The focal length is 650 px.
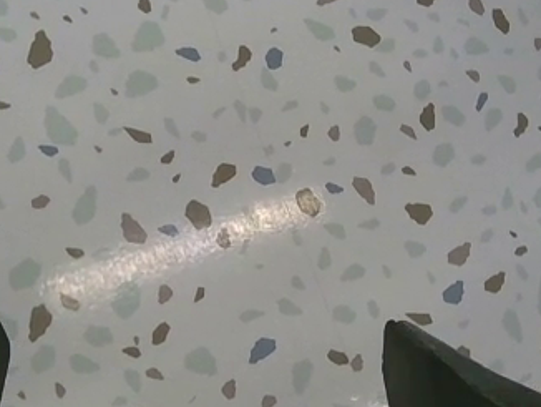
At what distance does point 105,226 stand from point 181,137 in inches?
2.90

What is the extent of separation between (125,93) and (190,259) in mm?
110

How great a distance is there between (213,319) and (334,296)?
0.08 metres

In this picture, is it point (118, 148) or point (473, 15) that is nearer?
point (118, 148)

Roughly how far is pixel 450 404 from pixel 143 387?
27.9 centimetres

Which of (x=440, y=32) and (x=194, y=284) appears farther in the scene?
(x=440, y=32)

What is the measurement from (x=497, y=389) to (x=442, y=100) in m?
0.38

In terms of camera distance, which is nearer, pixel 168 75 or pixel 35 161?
pixel 35 161

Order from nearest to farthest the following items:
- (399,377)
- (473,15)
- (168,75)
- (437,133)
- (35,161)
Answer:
(399,377) → (35,161) → (168,75) → (437,133) → (473,15)

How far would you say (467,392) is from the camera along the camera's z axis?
0.329 ft

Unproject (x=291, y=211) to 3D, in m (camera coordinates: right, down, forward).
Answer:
(0.012, 0.005, 0.408)

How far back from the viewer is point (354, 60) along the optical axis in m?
0.45

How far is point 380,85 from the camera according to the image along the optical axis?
0.45 meters

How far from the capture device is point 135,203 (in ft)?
1.25

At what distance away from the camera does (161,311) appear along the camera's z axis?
0.37m

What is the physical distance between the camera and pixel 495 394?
9.9cm

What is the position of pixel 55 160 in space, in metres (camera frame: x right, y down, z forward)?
(-0.126, -0.025, 0.373)

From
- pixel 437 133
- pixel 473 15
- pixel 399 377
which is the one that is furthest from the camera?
pixel 473 15

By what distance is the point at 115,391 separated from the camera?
351 mm

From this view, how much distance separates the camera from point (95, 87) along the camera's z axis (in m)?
0.39

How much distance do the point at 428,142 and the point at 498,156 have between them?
54 mm

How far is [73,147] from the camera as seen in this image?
37.8 cm

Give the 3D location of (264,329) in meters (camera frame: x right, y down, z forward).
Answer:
(-0.004, 0.075, 0.385)
